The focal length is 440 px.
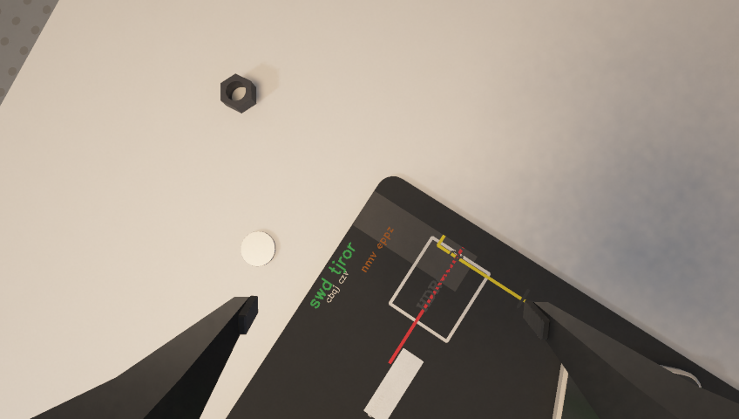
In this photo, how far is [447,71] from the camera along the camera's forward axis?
0.904ft

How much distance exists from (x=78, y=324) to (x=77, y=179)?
91mm

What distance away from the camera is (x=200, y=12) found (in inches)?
11.41

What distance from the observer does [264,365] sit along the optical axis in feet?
0.859

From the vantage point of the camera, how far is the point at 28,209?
283 mm

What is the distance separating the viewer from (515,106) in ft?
0.889

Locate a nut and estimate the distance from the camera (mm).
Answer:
[232, 86], 278 mm

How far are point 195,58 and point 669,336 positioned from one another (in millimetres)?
331

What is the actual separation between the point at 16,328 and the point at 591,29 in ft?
1.313

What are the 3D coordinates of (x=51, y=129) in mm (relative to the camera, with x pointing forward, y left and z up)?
(288, 206, 52)

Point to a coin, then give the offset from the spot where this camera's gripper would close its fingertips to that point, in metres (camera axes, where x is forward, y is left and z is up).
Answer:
[258,249], offset (0.126, 0.075, 0.007)

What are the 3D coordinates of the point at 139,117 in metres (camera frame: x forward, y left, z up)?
(0.285, 0.147, 0.059)

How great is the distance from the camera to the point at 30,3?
1020 millimetres

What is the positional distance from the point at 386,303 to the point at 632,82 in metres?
0.199

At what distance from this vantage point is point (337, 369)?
0.259m

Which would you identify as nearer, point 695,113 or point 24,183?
point 695,113

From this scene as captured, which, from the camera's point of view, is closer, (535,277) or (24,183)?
(535,277)

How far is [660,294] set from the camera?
25.5 centimetres
